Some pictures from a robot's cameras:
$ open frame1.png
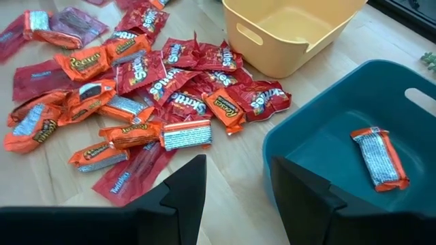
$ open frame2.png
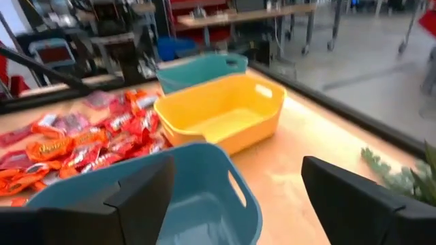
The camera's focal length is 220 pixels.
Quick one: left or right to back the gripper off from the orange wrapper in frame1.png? Right
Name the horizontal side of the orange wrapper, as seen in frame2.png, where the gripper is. Right
